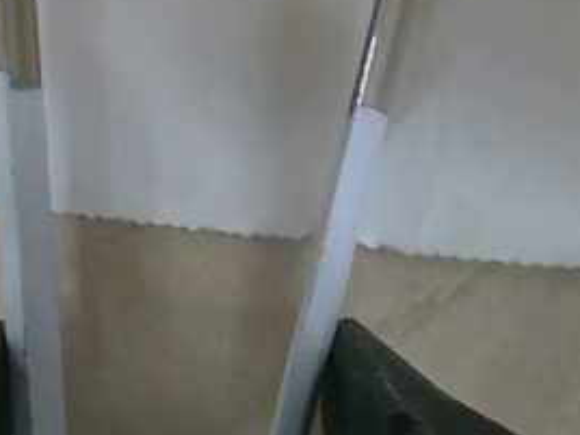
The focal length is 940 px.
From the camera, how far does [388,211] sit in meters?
0.152

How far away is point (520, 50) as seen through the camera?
0.495ft

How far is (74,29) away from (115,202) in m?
0.030

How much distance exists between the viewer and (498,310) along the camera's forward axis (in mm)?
153

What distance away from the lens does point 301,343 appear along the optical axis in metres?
0.154

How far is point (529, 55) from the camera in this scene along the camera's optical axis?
0.151 m

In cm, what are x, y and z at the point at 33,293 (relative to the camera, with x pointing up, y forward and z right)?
(-1.3, 15.4, -4.3)

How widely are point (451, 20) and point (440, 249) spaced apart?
0.118 ft

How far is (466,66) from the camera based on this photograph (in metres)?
0.151

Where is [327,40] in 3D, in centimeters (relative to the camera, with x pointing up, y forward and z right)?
(2.8, 15.2, 0.6)

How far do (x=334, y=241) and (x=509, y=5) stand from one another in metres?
0.046

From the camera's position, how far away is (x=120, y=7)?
15.4cm

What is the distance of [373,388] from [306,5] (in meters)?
0.067

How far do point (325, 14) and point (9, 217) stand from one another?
2.44 inches

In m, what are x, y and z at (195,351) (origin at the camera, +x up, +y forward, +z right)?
(-0.022, 0.155, -0.016)

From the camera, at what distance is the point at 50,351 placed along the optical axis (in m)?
0.155

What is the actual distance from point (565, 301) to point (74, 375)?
81 mm

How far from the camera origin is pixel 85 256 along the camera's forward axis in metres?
0.156
